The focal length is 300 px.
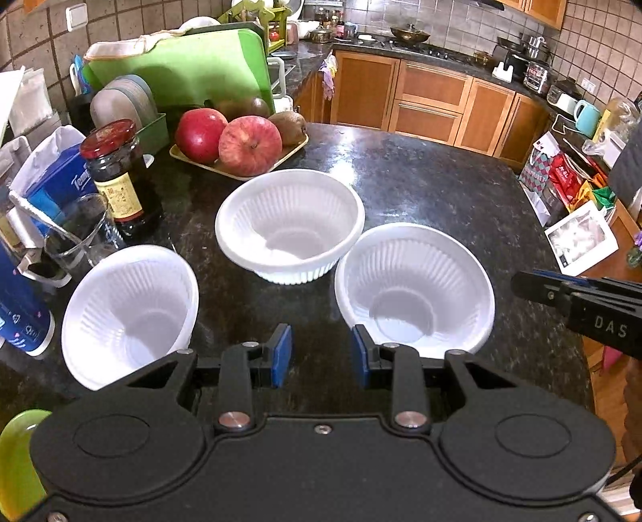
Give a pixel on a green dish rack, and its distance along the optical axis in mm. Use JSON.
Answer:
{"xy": [153, 138], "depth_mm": 408}

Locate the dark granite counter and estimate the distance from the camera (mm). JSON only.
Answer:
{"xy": [421, 181], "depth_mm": 406}

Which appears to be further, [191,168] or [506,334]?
[191,168]

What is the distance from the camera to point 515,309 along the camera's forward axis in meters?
0.277

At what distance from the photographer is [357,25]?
2099mm

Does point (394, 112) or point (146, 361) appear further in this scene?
point (394, 112)

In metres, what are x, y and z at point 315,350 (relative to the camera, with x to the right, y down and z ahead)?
(-0.008, 0.073, 0.243)

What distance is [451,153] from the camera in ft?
1.553

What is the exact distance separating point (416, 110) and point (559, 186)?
1296mm

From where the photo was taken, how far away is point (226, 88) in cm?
46.5

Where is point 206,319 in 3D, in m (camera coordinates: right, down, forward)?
(-0.107, 0.051, 0.254)

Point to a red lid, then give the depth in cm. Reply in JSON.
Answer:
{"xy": [109, 138], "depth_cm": 22.0}

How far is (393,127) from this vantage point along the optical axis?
2.329 meters

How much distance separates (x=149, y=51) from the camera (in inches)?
14.32

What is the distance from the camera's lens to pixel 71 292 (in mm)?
252

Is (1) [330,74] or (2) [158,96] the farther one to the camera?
(1) [330,74]

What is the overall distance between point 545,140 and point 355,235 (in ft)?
8.118

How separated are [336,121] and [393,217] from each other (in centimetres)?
232.9

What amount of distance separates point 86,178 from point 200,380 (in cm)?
33.4

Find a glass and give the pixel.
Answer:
(80,233)

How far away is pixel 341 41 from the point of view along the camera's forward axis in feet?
6.117
